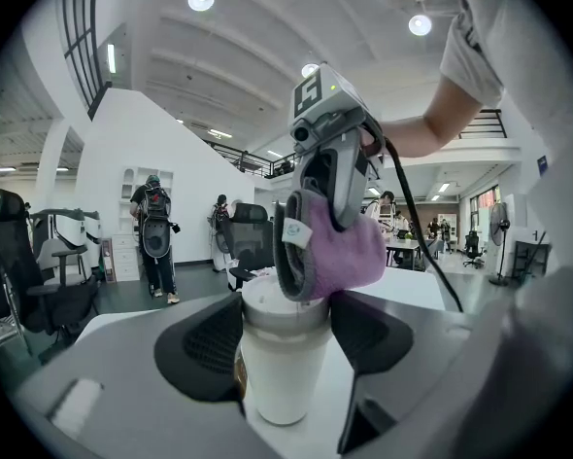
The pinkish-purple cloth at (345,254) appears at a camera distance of 11.2 cm.
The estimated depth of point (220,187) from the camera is 325.6 cm.
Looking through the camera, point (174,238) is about 255.0 cm away.
